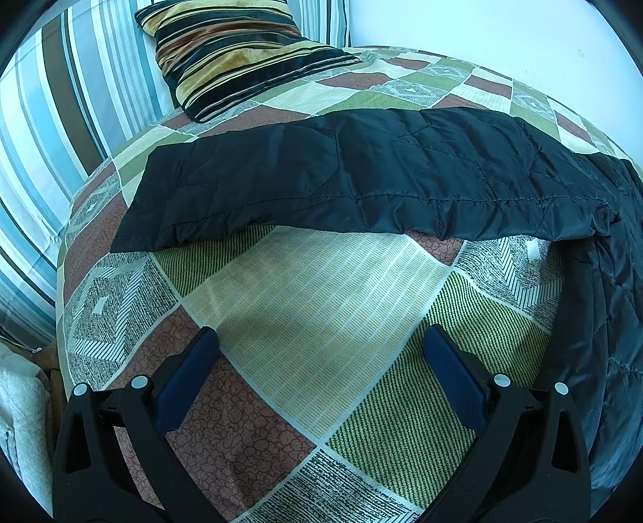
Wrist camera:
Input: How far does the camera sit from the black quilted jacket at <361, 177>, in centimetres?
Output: About 13.9 centimetres
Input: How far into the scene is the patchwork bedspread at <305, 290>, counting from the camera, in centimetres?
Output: About 12.0 centimetres
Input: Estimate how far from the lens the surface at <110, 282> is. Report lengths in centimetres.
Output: About 12.8 centimetres
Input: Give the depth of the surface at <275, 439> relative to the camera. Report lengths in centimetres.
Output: About 8.1 centimetres
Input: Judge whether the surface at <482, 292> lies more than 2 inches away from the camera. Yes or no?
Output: Yes
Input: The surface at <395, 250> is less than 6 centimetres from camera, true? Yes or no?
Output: No
